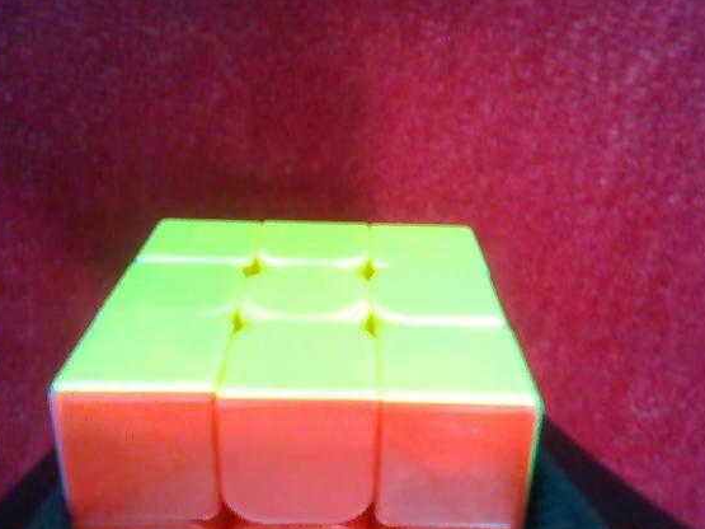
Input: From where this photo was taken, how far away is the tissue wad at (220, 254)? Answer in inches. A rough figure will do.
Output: I don't see any tissue wad in this image.
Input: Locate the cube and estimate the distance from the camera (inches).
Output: (304, 356), 4 in
